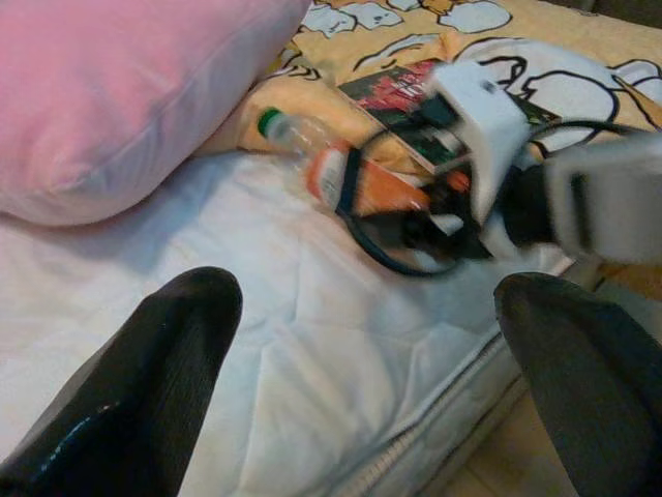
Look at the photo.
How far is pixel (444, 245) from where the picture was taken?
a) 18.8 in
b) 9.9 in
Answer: b)
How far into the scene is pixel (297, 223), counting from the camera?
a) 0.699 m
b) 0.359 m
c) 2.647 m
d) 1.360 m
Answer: b)
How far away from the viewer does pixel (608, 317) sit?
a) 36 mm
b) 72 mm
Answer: b)
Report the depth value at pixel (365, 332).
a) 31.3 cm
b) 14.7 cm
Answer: a)
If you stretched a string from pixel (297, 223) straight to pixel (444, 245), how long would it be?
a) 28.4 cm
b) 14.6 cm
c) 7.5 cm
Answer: b)
